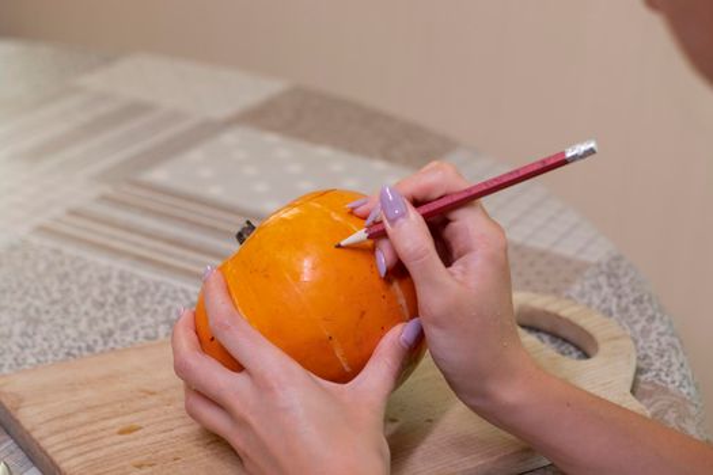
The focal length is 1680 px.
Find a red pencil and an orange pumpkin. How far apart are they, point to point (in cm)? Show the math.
Red pencil: pixel (484, 189), depth ≈ 106.9 cm
Orange pumpkin: pixel (313, 288), depth ≈ 108.3 cm
Difference across the image ≈ 12.7 cm
Depth difference = 108.3 − 106.9 = 1.4 cm
Straight-line distance = √(difference across the image² + depth difference²) = √(12.7² + 1.4²) = 12.8 cm
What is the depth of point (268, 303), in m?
1.089
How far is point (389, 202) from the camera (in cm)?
107.7
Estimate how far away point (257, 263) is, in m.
1.101
